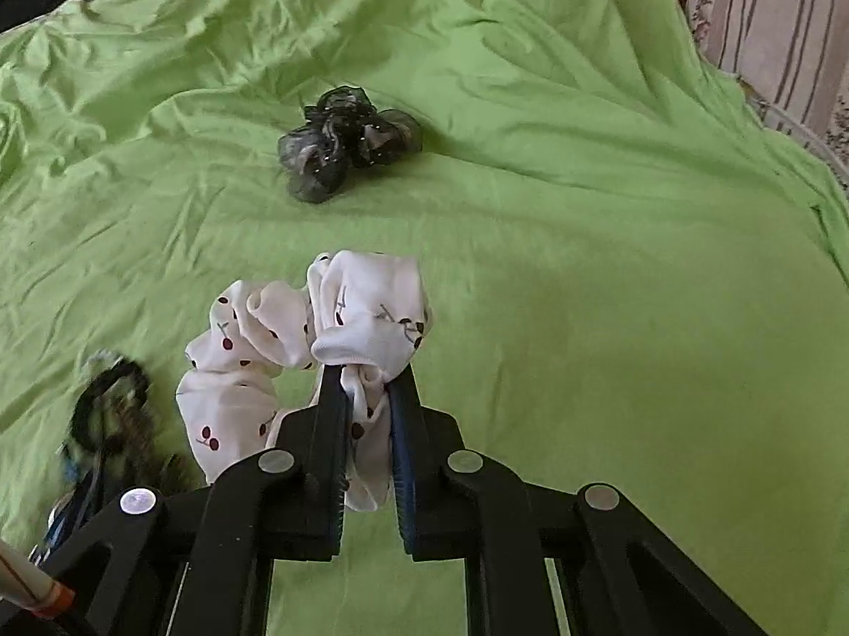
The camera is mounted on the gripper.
Input: Which is safer from a crop that removes the top part of the photo, the dark sheer scrunchie seen at (344, 142) or the white cherry-print scrunchie seen at (289, 339)?
Output: the white cherry-print scrunchie
Input: Does the right side of the frame lie nearer to the white cherry-print scrunchie seen at (289, 339) than the left side does?
Output: no
Input: For someone looking through this camera's viewfinder, is the white cherry-print scrunchie seen at (289, 339) on their left or right?
Output: left
